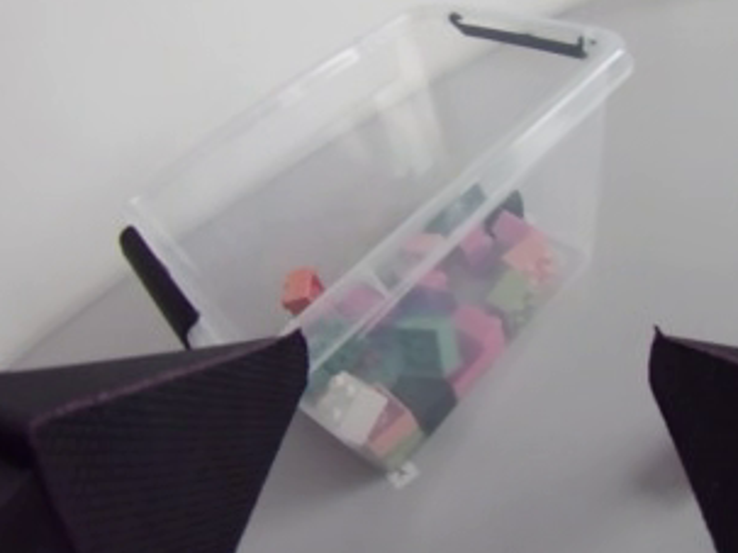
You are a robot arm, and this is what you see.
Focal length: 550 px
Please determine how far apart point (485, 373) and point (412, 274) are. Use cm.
16.9 centimetres.
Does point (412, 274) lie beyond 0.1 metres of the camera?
Yes.
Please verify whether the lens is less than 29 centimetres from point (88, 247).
No.
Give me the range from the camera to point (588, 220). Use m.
0.363 metres.
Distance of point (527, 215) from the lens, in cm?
29.1 centimetres.
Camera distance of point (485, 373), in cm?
36.9 centimetres.
